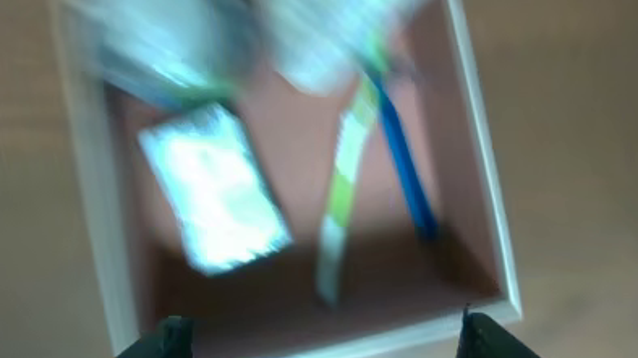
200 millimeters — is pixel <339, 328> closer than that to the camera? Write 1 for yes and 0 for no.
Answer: 0
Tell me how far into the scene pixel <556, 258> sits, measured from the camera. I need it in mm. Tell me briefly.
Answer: Close to 359 millimeters.
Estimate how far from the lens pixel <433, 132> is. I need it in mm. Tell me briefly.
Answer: Looks like 332 millimeters.
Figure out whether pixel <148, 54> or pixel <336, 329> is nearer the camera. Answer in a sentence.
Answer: I'd say pixel <148, 54>.
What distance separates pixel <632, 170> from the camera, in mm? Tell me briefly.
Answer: Somewhere near 365 millimeters.
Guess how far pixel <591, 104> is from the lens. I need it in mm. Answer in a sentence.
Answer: I'd say 363 millimeters.
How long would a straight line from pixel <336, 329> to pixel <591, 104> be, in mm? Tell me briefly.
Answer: approx 235 millimeters
